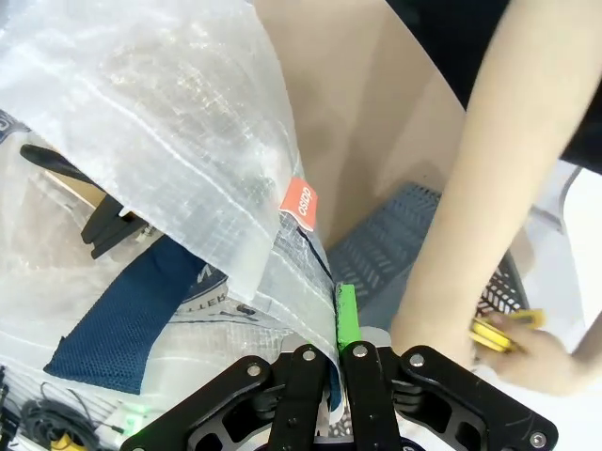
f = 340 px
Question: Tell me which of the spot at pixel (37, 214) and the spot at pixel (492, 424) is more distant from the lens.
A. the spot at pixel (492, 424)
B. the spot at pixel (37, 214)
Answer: B. the spot at pixel (37, 214)

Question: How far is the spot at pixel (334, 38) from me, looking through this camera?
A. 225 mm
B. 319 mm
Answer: B. 319 mm

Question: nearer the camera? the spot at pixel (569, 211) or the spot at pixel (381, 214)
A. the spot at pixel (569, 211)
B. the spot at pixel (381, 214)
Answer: B. the spot at pixel (381, 214)

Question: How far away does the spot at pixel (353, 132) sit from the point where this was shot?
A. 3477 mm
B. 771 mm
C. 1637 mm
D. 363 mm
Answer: D. 363 mm

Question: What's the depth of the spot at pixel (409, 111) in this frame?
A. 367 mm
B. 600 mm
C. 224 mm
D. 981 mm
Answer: A. 367 mm

